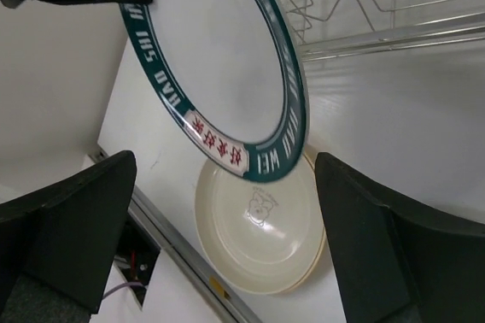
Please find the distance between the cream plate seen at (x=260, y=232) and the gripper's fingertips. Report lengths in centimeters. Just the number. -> 30.4
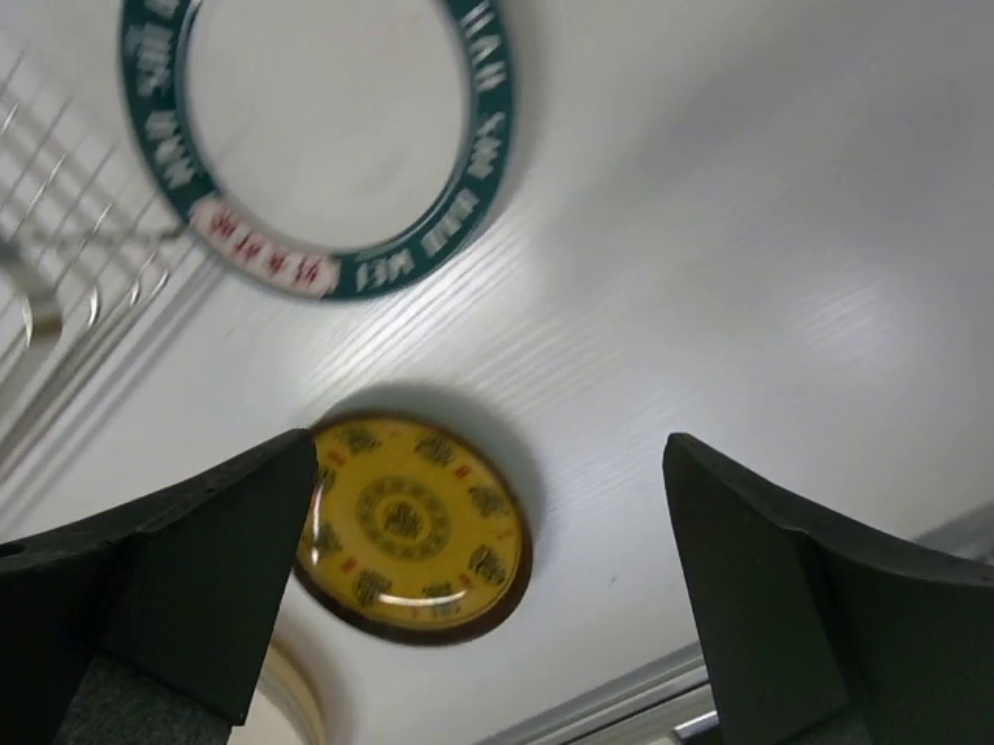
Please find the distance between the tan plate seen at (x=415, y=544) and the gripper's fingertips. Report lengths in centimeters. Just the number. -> 21.8
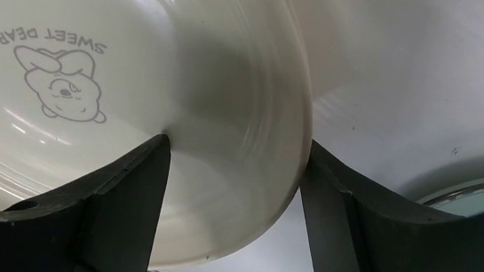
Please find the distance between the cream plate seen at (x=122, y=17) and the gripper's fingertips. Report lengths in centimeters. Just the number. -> 6.6
